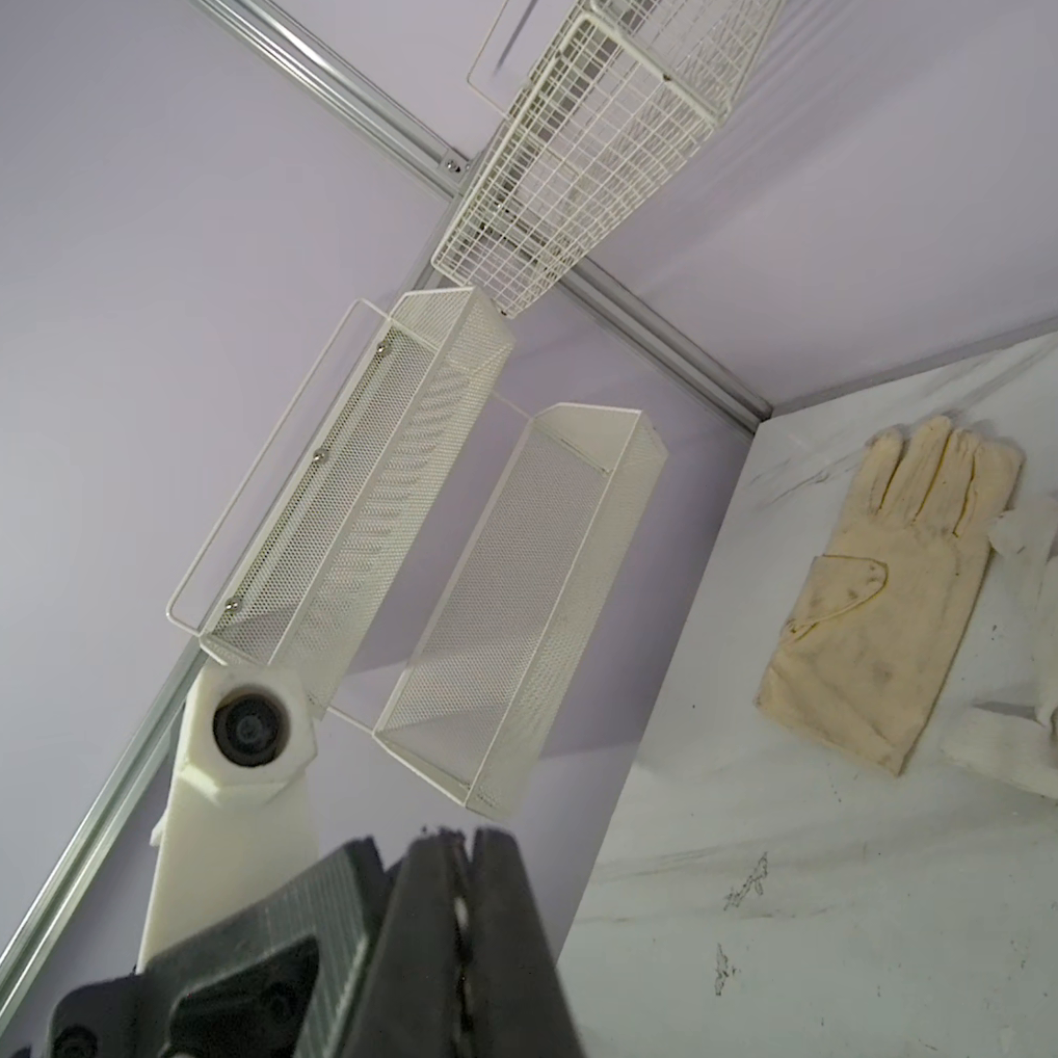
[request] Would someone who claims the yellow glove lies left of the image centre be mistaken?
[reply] yes
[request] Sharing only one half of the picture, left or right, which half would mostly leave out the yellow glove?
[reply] left
